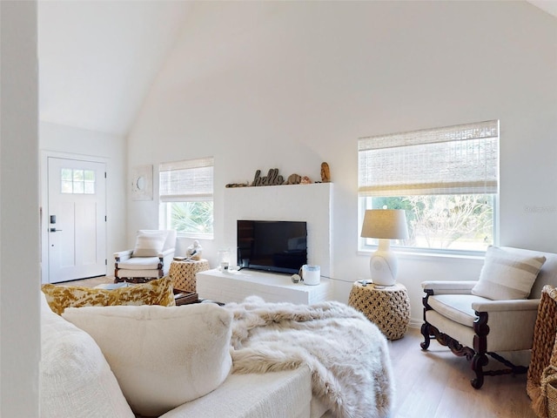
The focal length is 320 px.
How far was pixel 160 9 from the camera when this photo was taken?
14.6ft

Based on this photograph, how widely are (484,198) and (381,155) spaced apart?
104 cm

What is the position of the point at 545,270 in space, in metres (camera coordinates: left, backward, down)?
(-1.91, -2.28, 0.44)

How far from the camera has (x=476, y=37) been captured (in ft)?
9.50

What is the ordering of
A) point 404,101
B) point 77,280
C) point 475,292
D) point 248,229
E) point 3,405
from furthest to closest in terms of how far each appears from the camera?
point 77,280 > point 248,229 > point 404,101 > point 475,292 > point 3,405

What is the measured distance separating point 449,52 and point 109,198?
554 cm

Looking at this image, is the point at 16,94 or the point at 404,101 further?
the point at 404,101

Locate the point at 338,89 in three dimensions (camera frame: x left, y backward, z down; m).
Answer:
(-0.69, -3.64, -1.37)

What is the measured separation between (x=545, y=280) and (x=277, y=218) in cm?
261

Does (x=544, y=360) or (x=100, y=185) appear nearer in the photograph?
(x=544, y=360)

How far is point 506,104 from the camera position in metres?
2.78

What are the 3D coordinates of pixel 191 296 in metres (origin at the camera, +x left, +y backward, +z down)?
(0.84, -3.04, 0.84)

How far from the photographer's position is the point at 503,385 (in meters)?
2.18

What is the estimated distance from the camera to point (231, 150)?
15.0ft

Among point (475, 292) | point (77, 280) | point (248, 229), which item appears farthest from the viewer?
point (77, 280)

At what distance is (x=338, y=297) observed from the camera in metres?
3.65

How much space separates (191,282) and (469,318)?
11.3 feet

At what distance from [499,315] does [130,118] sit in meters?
5.98

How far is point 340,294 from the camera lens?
3.64 metres

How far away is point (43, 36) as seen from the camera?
153 inches

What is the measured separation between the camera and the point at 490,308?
2.12 m

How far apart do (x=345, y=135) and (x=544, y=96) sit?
1.75 m
